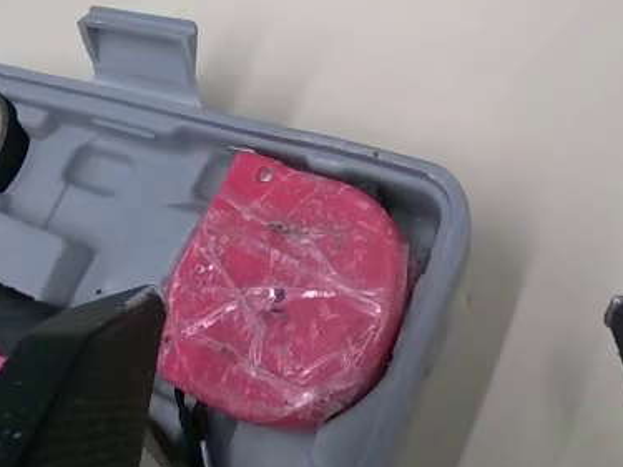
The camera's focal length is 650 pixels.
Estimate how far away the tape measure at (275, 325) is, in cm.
14.3
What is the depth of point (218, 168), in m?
0.170
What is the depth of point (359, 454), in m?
0.130
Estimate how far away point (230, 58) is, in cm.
19.7
